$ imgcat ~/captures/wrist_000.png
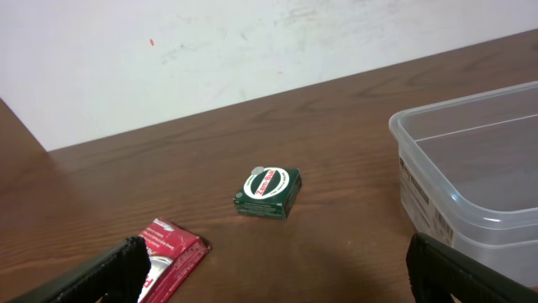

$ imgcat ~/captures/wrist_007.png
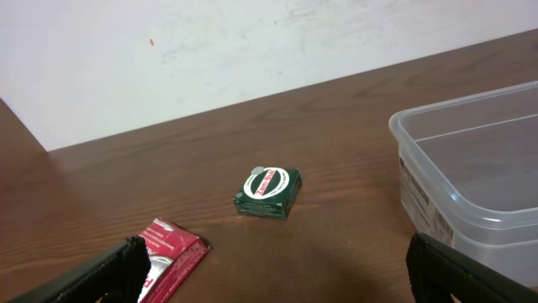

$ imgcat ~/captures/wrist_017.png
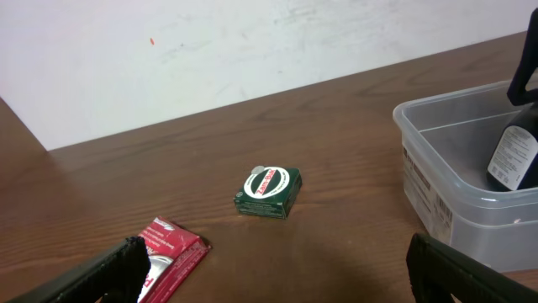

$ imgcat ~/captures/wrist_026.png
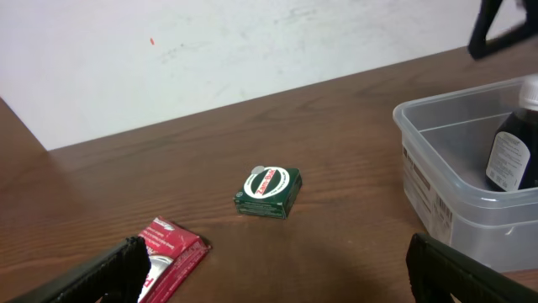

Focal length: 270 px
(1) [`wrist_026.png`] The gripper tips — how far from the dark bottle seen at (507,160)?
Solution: The gap from the gripper tips to the dark bottle seen at (507,160) is around 25.6 centimetres.
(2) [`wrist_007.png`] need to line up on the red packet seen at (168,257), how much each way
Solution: Before approaching the red packet seen at (168,257), the arm must first move 9.8 centimetres left and 13.4 centimetres down.
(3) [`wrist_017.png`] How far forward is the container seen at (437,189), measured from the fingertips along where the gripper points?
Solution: In the gripper's forward direction, the gap from the tips to the container seen at (437,189) measures 9.3 centimetres.
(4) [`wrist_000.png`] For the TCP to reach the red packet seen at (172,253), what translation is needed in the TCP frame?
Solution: My fingers reach the red packet seen at (172,253) once I move 9.5 centimetres left, 13.4 centimetres down and 12.4 centimetres forward.
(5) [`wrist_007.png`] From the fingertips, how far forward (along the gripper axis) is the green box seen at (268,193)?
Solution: For the fingertips to be even with the green box seen at (268,193), the arm must advance 19.0 centimetres.
